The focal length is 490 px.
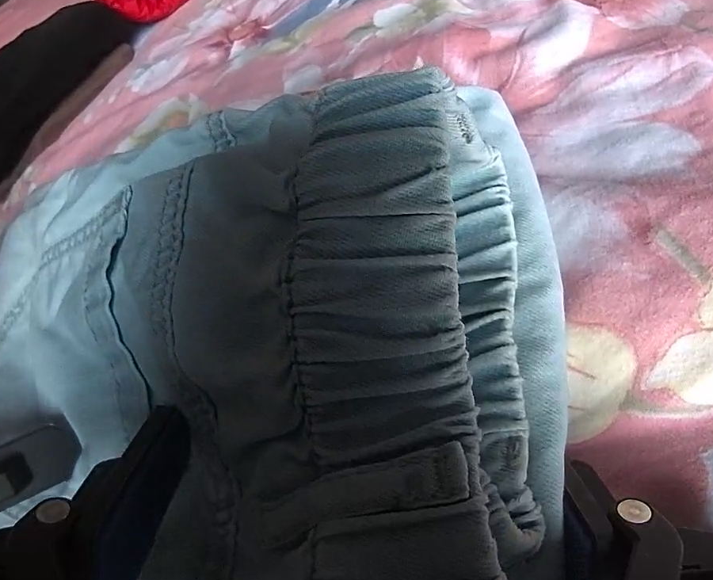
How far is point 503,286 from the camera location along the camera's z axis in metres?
0.09

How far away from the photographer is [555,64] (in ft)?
0.49

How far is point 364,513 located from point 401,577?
0.01 meters

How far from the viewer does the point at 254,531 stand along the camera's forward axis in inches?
3.53

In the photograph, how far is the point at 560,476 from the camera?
8.1cm

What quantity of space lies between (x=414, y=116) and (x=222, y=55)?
0.26 metres

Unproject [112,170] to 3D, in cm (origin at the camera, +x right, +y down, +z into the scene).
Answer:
(-8.1, -4.0, 14.6)

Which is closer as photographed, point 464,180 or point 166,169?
point 464,180

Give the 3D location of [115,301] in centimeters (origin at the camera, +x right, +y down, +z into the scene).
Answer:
(-6.6, 0.3, 12.3)

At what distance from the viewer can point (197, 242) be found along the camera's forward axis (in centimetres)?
11.0

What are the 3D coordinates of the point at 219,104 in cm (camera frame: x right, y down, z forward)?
(-7.4, -10.1, 24.5)

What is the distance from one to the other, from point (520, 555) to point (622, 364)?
4.5 centimetres

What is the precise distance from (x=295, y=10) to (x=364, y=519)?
0.989ft

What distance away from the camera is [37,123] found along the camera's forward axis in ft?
1.23

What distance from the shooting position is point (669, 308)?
0.09 metres

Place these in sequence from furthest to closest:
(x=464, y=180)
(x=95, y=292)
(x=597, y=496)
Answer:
(x=95, y=292) > (x=464, y=180) > (x=597, y=496)

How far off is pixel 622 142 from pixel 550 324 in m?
0.07

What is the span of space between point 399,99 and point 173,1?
0.43 m

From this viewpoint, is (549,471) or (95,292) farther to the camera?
(95,292)

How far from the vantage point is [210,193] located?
0.369 ft

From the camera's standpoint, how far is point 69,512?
67 mm

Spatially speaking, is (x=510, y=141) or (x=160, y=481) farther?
(x=510, y=141)

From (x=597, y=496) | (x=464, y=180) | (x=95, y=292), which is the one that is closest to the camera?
(x=597, y=496)
